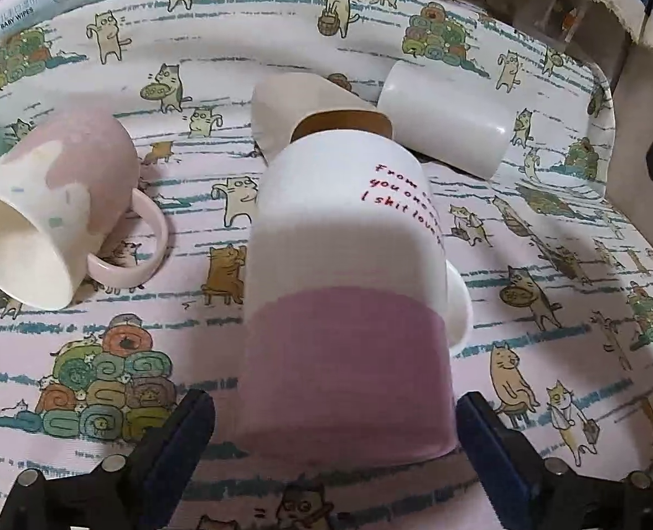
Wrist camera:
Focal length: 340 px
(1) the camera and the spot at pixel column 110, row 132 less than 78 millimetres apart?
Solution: no
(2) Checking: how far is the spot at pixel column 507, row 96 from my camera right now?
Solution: 319 millimetres
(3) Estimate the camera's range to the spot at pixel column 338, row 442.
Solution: 80 millimetres
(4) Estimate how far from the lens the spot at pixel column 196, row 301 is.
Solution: 156 millimetres
